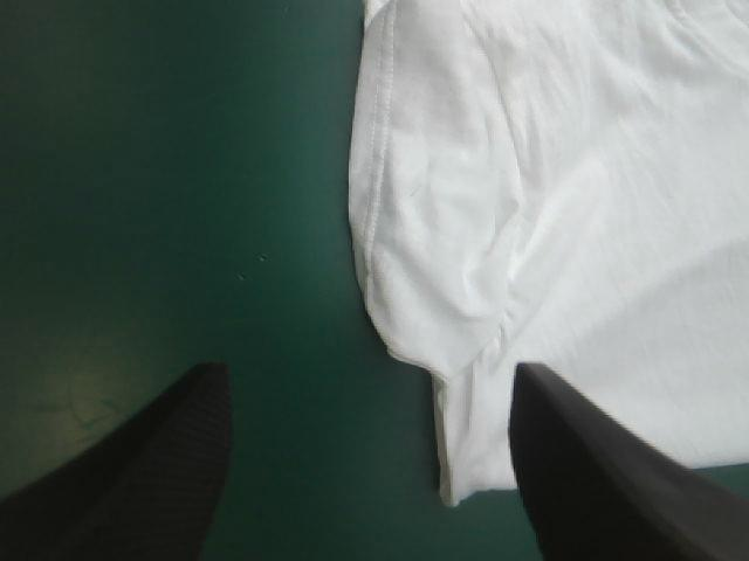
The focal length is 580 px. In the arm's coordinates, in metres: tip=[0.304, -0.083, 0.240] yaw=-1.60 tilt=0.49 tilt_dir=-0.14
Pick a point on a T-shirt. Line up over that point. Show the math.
T-shirt: pixel (550, 174)
Going straight down, the gripper lands at: (353, 359)
Offset right in the image ~ 0.102 m
Offset up in the image ~ 0.090 m
Image right, in the arm's axes = (cos(yaw), sin(yaw)) = (cos(-1.60), sin(-1.60)) = (-0.029, -1.000)
Image up, in the arm's axes = (-sin(yaw), cos(yaw)) = (1.000, -0.029)
Move = offset right * image right + offset up * image up = 0.102 * (-0.029, -1.000) + 0.090 * (1.000, -0.029) = (0.087, -0.105) m
Goal = tip + move = (0.304, -0.083) + (0.087, -0.105) = (0.391, -0.188) m
Length of the move = sqrt(0.087**2 + (-0.105)**2) = 0.136 m
Lined up to begin with (within 0.02 m)? 0.136 >= 0.02, so no
